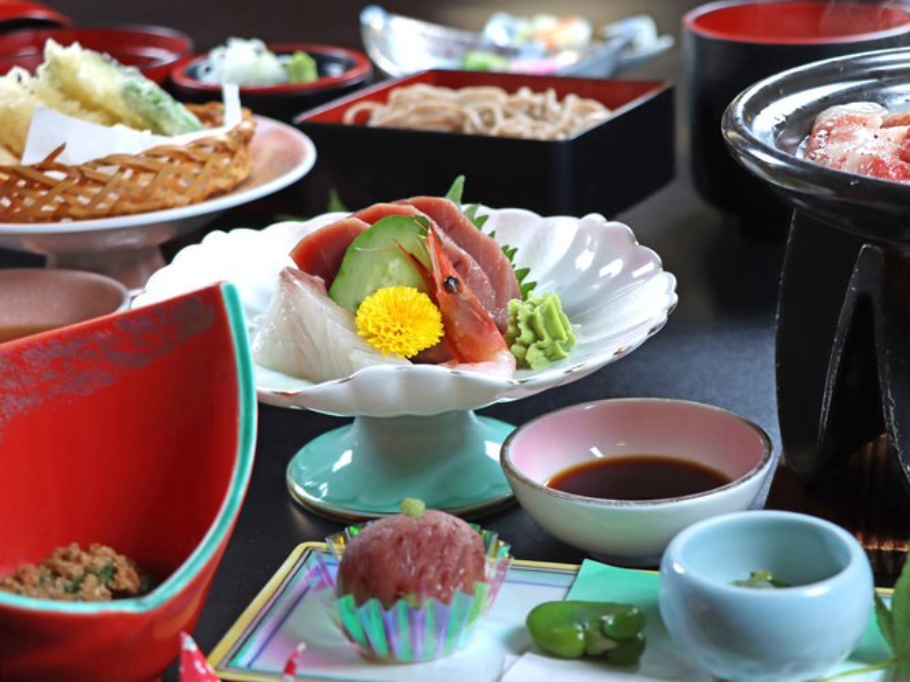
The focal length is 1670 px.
**Question:** Estimate how far from the lens the soba noodle located at x=482, y=111 is.
**Answer:** 85.3 centimetres

**Question:** distance from camera to point x=111, y=532?
**Answer:** 51.0 centimetres

**Question:** What's the distance to the rectangular plate located at x=505, y=160 from the camera position?
**Answer:** 74.2 centimetres

